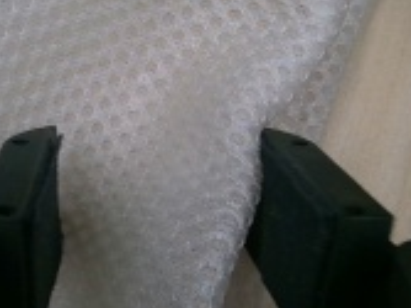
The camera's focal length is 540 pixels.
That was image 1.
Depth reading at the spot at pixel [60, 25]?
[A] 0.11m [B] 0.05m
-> [A] 0.11m
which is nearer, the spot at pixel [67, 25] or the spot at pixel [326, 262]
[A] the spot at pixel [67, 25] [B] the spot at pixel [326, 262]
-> [B] the spot at pixel [326, 262]
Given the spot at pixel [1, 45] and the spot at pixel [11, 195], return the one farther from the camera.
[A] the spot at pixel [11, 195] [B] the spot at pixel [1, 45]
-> [B] the spot at pixel [1, 45]
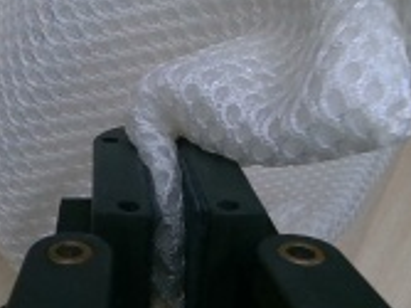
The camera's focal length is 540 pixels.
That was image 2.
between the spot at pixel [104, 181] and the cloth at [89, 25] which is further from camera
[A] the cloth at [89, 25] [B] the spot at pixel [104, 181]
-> [A] the cloth at [89, 25]
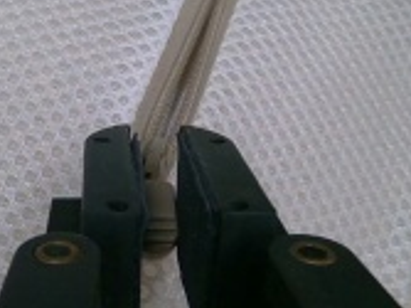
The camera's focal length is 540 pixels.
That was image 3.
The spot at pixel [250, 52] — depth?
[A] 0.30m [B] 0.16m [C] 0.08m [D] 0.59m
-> [B] 0.16m
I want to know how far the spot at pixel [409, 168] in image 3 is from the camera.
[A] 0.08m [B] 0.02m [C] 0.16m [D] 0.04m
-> [C] 0.16m
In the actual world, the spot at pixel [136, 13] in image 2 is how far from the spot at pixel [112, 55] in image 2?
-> 0.01m
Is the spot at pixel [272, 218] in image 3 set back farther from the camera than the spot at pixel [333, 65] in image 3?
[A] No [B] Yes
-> [A] No
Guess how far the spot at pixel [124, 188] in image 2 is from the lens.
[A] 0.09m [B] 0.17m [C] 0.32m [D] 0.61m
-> [A] 0.09m
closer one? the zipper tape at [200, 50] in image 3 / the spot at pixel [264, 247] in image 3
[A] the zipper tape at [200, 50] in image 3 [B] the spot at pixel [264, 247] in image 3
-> [B] the spot at pixel [264, 247] in image 3
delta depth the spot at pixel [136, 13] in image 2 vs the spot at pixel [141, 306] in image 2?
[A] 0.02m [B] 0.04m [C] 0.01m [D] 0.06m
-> [A] 0.02m
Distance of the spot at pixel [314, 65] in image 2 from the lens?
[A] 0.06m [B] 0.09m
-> [B] 0.09m
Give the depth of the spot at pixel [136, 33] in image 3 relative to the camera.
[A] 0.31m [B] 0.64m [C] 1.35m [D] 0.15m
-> [D] 0.15m
